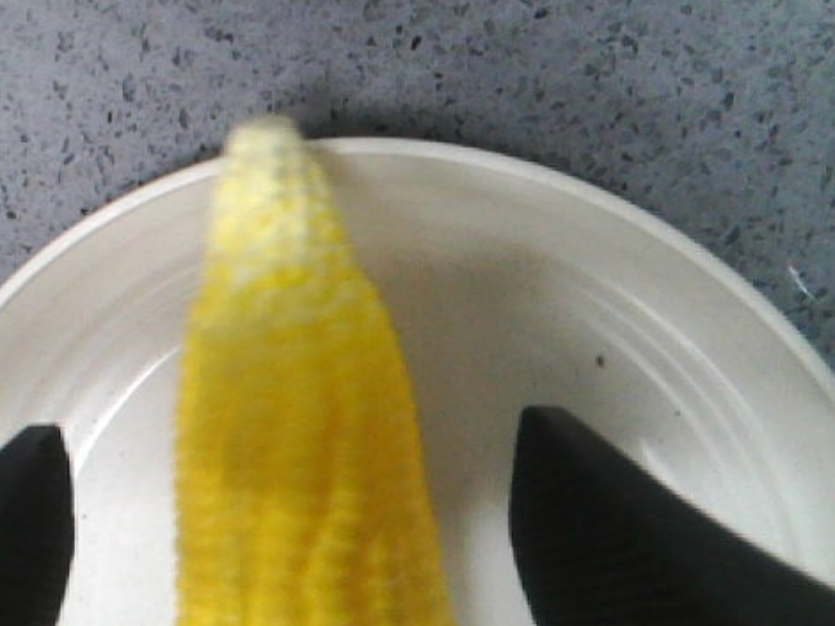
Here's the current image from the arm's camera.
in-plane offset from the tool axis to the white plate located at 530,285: right: 4 centimetres, up: 1 centimetre
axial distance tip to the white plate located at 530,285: 5 centimetres
